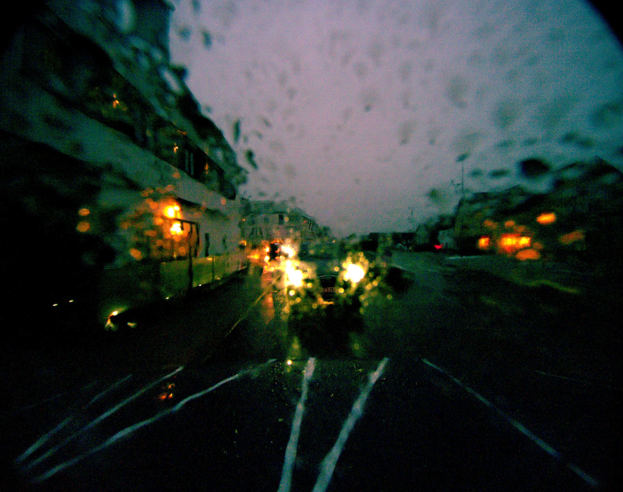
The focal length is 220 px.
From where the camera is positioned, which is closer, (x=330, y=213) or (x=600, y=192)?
(x=330, y=213)

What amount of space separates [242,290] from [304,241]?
53791 millimetres

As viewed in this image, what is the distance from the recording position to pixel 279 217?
5412 cm

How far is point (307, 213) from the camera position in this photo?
6566 cm

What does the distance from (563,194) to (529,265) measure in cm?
2628

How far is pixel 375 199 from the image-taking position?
342 inches

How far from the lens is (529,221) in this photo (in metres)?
29.5

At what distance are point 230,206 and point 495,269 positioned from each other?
16.5 meters

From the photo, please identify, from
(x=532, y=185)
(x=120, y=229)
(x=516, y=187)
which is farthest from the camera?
(x=516, y=187)

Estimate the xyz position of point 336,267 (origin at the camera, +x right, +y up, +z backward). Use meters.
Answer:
(0.53, -0.42, -4.83)

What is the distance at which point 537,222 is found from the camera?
2870 cm

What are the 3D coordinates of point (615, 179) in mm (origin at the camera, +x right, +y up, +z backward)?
(37436, 8525, -27027)

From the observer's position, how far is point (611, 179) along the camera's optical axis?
27074 millimetres

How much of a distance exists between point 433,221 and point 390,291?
3033 inches

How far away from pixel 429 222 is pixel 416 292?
75328 mm

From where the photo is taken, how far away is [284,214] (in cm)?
5373

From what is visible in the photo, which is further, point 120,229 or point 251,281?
point 251,281

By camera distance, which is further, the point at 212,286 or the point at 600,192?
the point at 600,192

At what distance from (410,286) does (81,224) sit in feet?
32.9

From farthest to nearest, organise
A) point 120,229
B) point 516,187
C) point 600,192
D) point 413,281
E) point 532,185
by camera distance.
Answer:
1. point 516,187
2. point 532,185
3. point 600,192
4. point 413,281
5. point 120,229

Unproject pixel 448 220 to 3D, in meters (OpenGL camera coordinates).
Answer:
(36.55, 7.58, -58.93)

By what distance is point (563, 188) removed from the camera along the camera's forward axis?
28.1 metres

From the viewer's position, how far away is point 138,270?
6579mm
